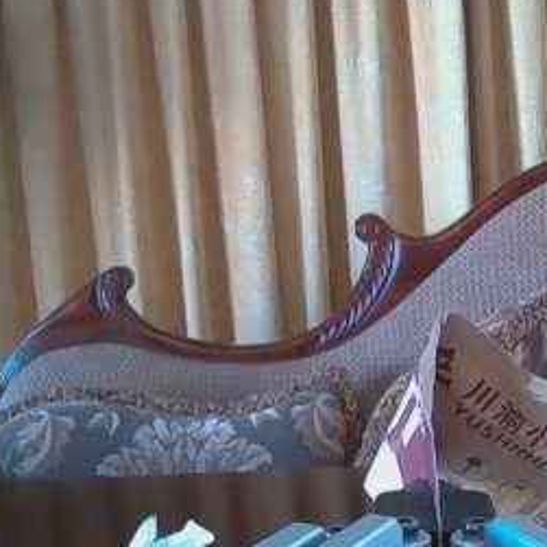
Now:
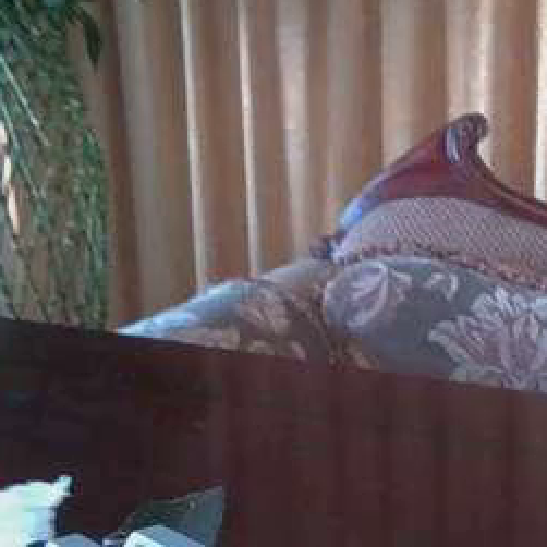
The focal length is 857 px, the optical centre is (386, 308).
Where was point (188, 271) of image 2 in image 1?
out of view
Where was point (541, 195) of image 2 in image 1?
[190, 331]
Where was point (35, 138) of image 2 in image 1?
out of view
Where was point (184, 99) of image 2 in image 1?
out of view
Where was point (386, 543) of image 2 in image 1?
out of view
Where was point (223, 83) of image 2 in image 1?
out of view
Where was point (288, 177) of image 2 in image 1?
out of view
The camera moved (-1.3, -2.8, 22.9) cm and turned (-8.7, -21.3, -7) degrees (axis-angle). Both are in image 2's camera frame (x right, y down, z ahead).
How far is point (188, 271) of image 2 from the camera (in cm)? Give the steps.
Match in image 1: out of view, so can't triangulate
Estimated depth: about 269.6 cm
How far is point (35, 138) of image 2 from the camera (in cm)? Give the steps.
Match in image 1: out of view, so can't triangulate
Estimated depth: about 190.3 cm
